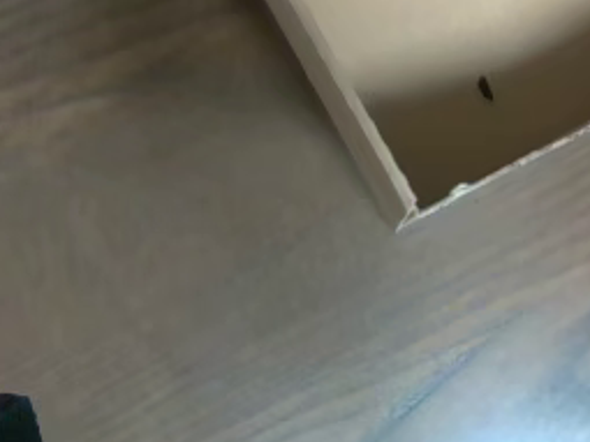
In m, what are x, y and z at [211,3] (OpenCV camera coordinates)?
(-0.039, -0.104, 0.359)

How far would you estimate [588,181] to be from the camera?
0.337m

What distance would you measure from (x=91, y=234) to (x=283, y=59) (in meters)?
0.119

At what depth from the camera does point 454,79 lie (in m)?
0.346

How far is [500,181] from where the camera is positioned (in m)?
0.341

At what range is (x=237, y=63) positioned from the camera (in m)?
0.356

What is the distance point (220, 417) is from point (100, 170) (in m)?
0.125

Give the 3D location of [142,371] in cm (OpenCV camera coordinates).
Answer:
(-6.6, 6.6, 34.8)

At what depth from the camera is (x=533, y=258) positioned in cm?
33.7

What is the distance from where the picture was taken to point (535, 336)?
13.14 inches

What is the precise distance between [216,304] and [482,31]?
0.178m

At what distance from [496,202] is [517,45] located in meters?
0.076

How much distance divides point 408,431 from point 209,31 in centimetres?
20.6

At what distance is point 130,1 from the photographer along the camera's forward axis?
363mm

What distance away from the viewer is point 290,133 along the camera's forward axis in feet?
1.151

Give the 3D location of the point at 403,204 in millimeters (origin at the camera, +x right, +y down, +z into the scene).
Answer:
(36, -5, 246)

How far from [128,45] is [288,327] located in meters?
0.152

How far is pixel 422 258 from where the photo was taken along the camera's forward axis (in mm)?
341
